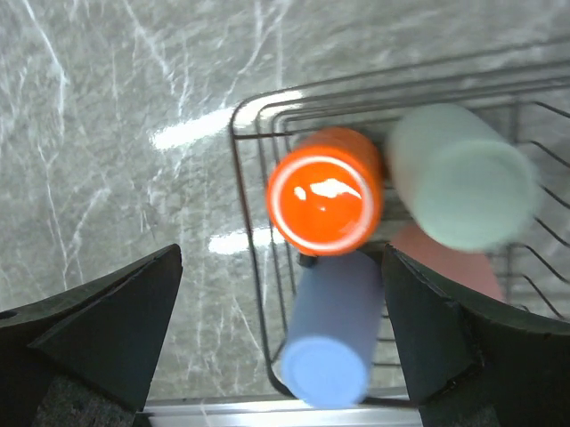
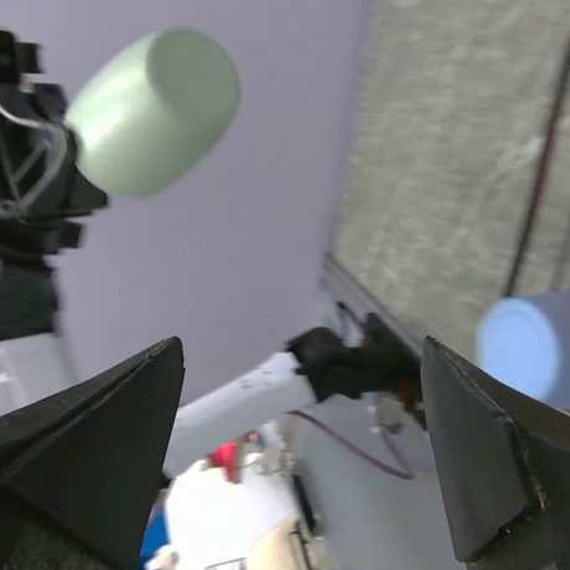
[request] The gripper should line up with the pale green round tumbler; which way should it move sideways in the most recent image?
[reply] Left
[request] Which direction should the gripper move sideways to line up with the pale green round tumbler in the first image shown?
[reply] Right
